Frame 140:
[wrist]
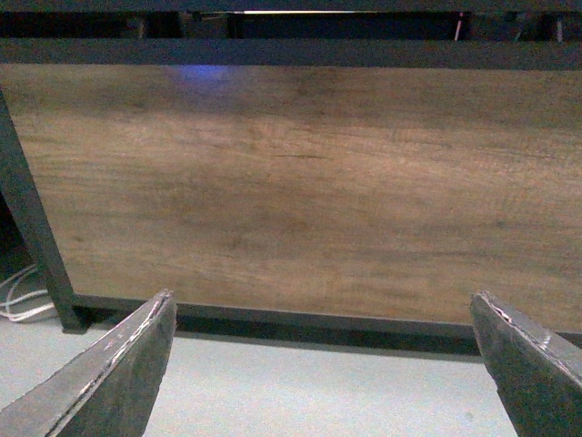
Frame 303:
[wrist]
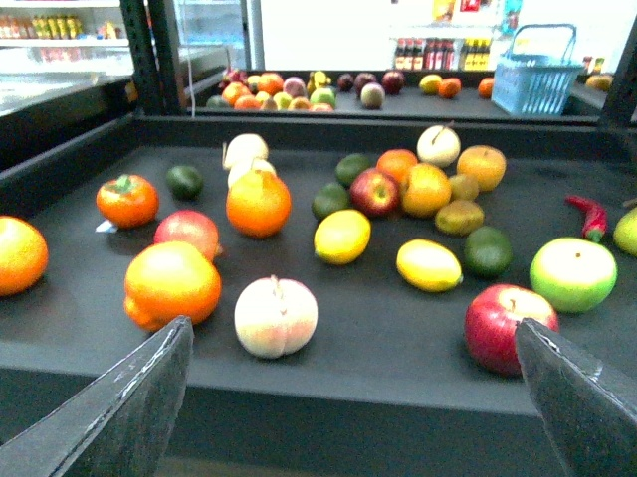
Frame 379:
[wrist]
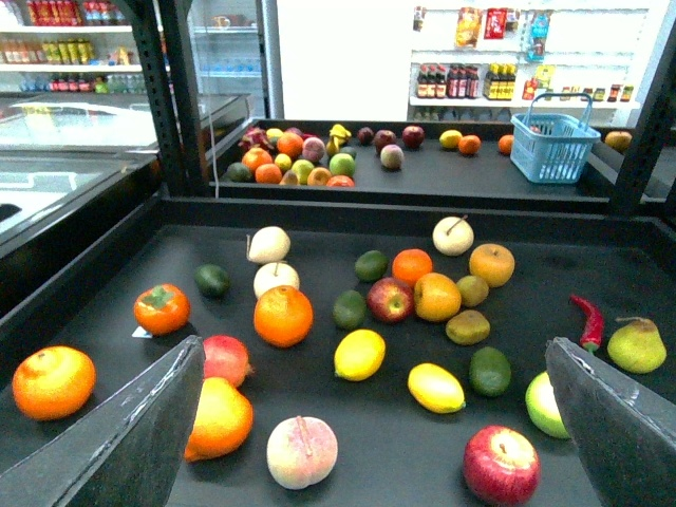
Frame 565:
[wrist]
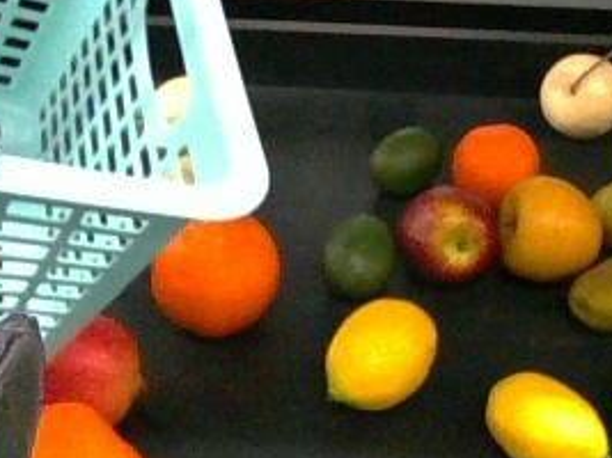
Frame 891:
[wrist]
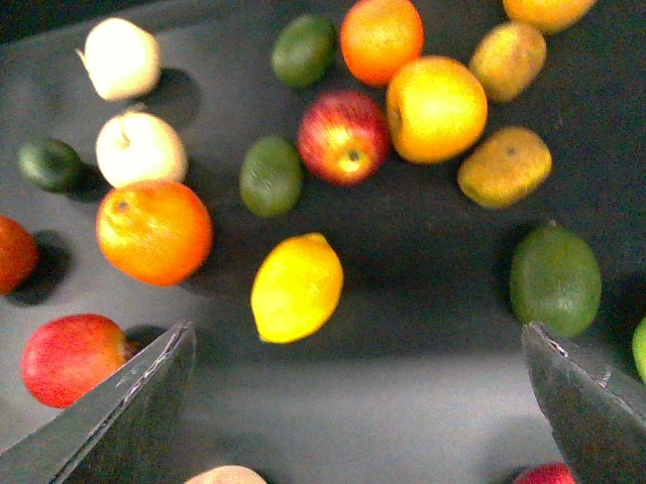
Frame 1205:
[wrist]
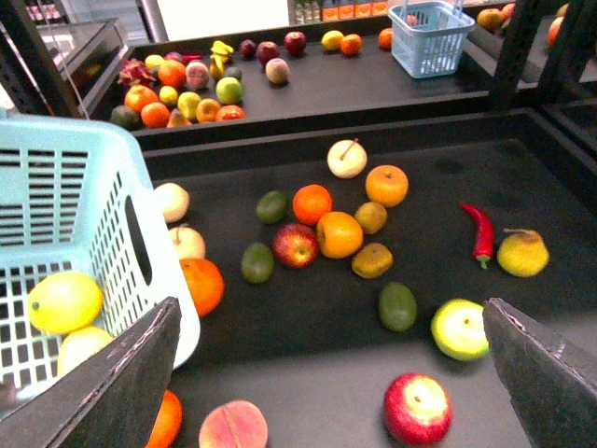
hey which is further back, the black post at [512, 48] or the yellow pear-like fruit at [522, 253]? black post
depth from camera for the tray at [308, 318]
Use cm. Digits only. 58.4
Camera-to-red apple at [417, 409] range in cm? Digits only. 41.6
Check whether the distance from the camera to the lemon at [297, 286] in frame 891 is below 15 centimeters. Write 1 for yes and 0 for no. 0
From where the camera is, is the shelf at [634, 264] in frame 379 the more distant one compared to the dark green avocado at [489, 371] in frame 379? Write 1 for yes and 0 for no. 1
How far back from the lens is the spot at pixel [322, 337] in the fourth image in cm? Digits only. 70.0
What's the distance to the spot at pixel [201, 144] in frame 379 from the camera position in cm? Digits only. 106.8
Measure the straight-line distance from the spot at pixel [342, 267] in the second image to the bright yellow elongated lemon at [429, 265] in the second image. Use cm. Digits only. 11.8
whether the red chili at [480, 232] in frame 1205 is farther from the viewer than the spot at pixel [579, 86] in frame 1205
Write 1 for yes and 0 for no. 0
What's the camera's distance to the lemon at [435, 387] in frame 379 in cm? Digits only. 58.0
